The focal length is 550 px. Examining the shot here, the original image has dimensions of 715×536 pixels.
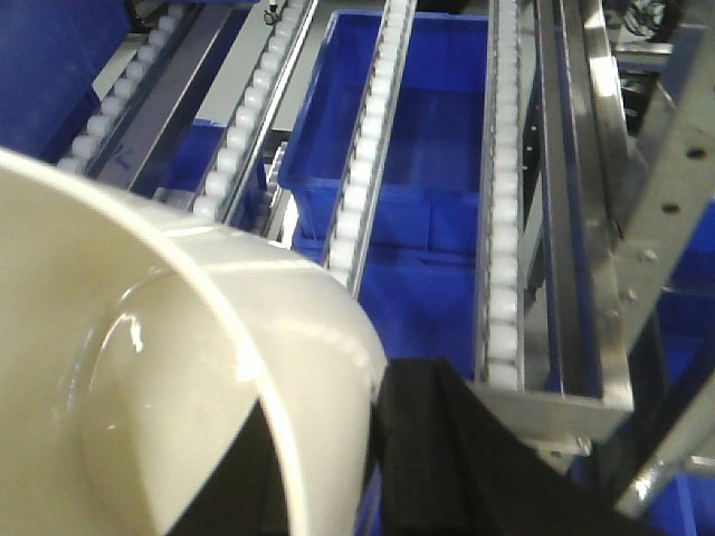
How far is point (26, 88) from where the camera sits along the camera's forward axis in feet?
1.84

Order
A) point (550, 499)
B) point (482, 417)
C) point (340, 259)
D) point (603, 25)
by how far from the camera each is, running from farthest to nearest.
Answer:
point (603, 25), point (340, 259), point (482, 417), point (550, 499)

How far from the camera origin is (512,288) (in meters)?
0.48

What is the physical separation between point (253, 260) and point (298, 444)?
38mm

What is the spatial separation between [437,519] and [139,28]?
79.0cm

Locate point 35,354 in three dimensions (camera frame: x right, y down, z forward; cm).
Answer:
(-8.5, 2.7, 14.7)

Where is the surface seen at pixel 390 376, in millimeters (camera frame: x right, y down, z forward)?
(6, 24, 108)

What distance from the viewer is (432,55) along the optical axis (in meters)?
1.07

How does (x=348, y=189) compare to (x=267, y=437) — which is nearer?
(x=267, y=437)

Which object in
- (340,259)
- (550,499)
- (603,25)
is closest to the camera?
(550,499)

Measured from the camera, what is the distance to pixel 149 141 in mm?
573

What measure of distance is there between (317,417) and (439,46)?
1070 millimetres

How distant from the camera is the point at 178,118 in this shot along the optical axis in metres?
0.62

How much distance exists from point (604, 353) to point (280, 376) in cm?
39.7

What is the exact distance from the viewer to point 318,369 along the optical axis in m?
0.09

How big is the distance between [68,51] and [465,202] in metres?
0.55

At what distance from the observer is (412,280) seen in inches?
36.22

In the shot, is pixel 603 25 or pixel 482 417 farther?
pixel 603 25

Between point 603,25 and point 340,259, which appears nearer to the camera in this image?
point 340,259

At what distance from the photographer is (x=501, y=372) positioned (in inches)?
16.50

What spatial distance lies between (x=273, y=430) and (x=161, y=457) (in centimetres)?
9.6

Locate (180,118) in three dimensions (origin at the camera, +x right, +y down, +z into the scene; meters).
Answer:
(-0.201, -0.149, 0.624)

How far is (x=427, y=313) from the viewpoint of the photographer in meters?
0.97
